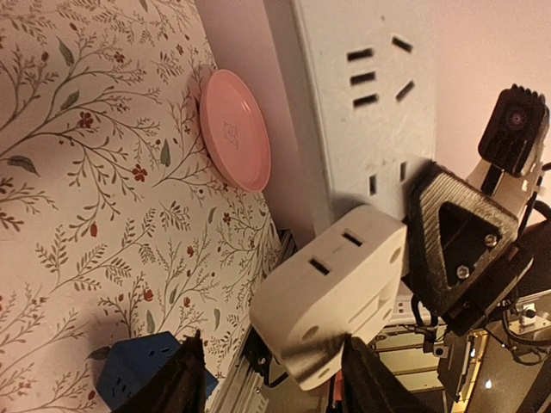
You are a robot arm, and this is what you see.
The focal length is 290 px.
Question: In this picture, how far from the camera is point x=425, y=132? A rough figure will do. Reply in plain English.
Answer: Point x=425, y=132 appears at a camera distance of 3 inches.

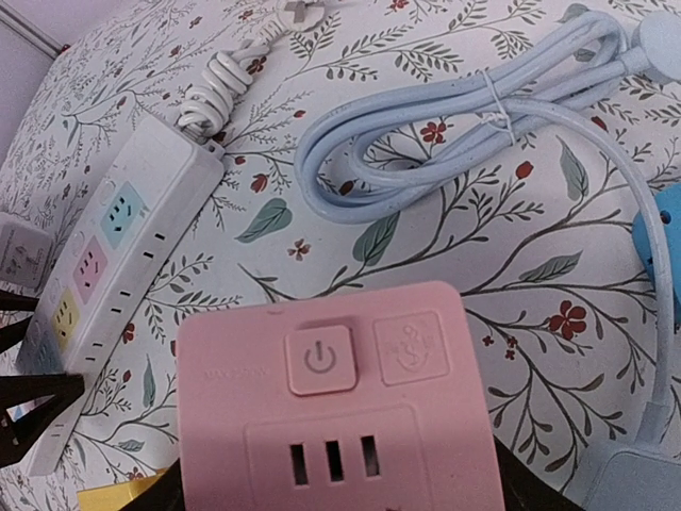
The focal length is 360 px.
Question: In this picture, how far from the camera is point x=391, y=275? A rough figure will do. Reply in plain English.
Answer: Point x=391, y=275 appears at a camera distance of 6 inches.

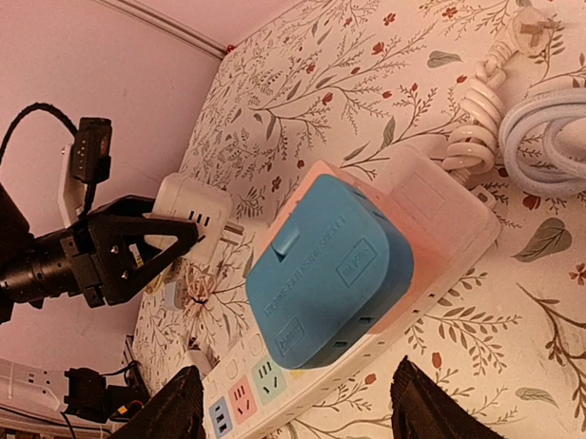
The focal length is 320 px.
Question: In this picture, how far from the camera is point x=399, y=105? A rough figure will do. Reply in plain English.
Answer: Point x=399, y=105 appears at a camera distance of 9 inches.

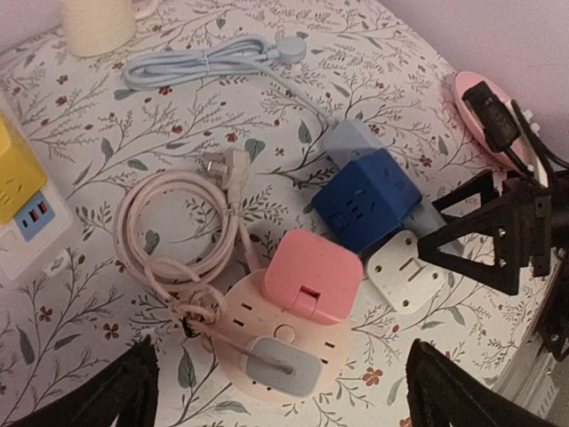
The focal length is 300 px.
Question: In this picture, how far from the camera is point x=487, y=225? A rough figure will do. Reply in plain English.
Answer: Point x=487, y=225 appears at a camera distance of 6 inches.

